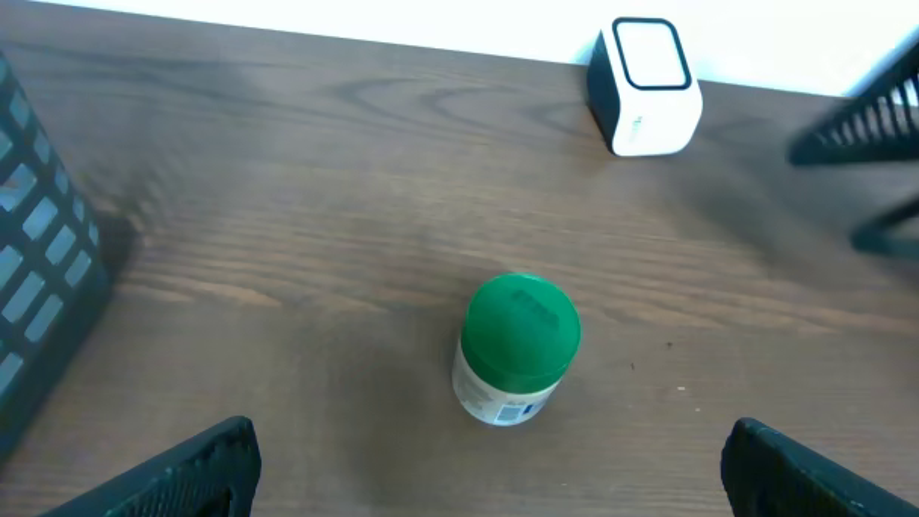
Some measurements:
Where does the green-lidded jar near (519, 342) sit laterally compared with the fingertips? I need it in mm. A rough figure will do. right by 17 millimetres
tcp to the green-lidded jar near (519, 342) along the approach axis, how far
I need it in mm. A rough figure will do. around 151 millimetres
